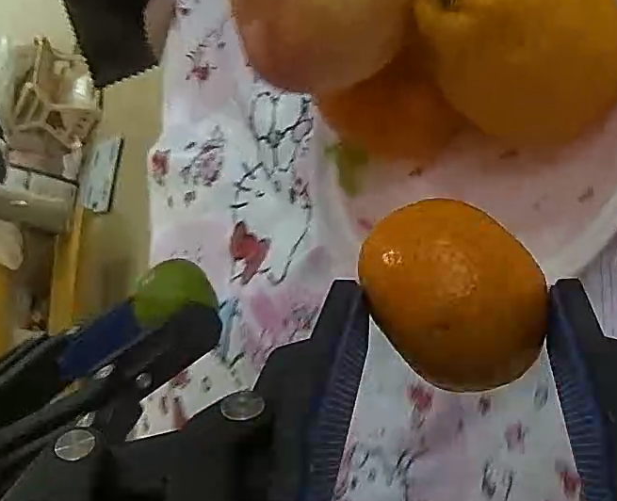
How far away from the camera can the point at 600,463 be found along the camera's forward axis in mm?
69

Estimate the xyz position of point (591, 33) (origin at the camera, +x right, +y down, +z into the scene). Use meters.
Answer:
(0.102, -0.079, 0.183)

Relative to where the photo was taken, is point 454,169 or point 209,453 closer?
point 209,453

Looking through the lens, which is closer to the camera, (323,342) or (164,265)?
(323,342)

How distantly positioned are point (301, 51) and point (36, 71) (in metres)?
2.163

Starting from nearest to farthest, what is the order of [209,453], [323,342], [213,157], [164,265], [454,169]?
[209,453]
[323,342]
[164,265]
[454,169]
[213,157]

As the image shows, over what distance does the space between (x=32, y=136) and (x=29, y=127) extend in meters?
0.047

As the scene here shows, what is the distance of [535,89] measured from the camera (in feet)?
0.637

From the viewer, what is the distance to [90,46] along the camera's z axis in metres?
0.621

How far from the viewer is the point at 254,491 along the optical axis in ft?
0.239

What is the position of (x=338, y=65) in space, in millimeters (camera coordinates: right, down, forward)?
(10, -65, 200)

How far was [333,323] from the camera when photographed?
108 millimetres

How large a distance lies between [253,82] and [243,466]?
0.371 m

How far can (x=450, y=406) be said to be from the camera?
0.259 meters

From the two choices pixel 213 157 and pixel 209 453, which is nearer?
pixel 209 453

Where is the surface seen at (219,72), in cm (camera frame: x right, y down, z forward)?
(-7.7, -14.0, 45.6)

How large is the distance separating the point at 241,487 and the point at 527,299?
72 millimetres

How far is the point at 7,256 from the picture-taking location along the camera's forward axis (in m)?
1.482

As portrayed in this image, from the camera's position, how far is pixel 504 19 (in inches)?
7.03

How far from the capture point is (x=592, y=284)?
21.7cm

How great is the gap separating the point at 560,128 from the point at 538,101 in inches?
0.83

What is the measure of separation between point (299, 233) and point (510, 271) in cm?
24.2

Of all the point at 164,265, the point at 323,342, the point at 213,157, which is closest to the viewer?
the point at 323,342
